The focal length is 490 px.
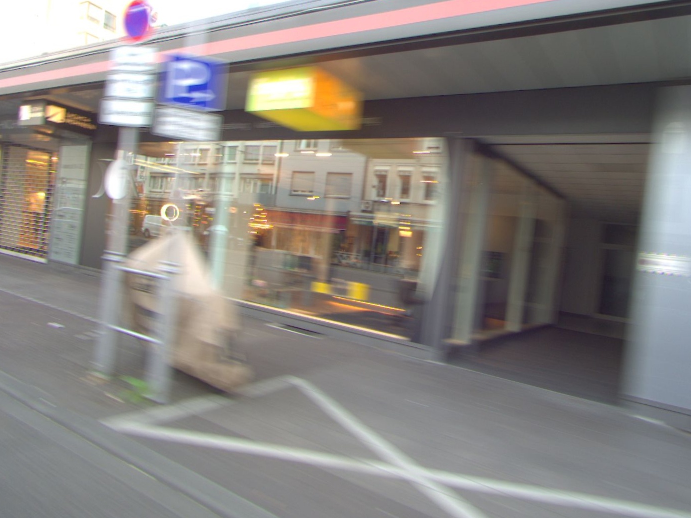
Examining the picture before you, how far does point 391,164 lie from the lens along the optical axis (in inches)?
386

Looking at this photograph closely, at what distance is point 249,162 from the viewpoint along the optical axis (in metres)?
9.59

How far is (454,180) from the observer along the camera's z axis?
646 centimetres

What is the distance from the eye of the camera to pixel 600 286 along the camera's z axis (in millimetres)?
14669

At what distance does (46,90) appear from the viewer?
9.64 metres

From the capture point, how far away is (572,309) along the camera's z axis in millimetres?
14808

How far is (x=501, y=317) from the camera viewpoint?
1157cm

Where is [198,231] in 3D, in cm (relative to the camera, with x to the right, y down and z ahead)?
(-434, -80, 1528)

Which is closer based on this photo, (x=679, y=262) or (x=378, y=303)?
(x=679, y=262)

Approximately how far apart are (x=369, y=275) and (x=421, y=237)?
121 inches

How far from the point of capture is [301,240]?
16.2 metres

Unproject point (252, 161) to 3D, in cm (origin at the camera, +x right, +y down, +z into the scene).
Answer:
(-175, -179, 967)

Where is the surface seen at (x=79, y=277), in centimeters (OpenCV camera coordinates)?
(-587, 39, 1166)

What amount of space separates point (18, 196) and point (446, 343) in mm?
14629

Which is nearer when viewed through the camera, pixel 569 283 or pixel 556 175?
pixel 556 175

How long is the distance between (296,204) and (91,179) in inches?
294

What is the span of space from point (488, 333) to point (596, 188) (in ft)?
11.4

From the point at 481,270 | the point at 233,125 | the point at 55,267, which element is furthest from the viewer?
the point at 55,267

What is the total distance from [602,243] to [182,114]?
46.1 ft

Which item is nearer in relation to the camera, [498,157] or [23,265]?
[498,157]

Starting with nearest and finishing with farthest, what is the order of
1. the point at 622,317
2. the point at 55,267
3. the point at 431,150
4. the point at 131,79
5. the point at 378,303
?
the point at 131,79, the point at 431,150, the point at 378,303, the point at 55,267, the point at 622,317

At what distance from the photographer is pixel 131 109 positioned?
4.72m

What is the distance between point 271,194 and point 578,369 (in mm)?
12444
